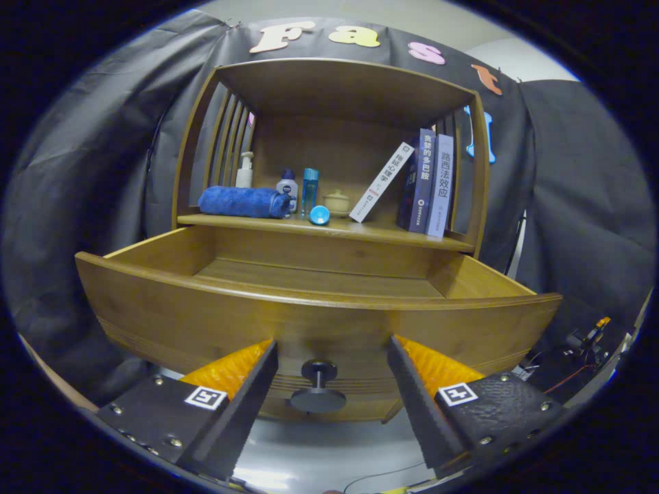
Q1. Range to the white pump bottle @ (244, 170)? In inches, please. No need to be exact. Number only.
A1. 21

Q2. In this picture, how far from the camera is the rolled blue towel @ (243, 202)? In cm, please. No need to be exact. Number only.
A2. 37

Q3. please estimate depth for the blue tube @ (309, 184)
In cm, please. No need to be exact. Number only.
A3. 56

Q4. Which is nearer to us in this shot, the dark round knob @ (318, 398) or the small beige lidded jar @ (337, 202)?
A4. dark round knob

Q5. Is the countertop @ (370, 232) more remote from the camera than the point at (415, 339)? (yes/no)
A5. Yes.

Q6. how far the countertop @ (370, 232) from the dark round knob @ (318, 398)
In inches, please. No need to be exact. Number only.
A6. 12

